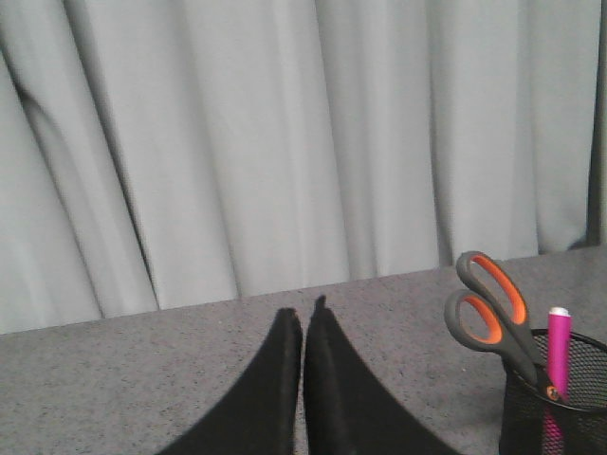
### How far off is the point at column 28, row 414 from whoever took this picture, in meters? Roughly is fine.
0.47

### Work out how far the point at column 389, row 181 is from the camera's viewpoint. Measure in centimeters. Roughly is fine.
61

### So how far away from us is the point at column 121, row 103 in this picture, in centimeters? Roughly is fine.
51

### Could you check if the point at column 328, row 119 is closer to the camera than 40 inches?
yep

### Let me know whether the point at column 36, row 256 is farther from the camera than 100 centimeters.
nope

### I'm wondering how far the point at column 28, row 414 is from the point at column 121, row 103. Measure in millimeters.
331

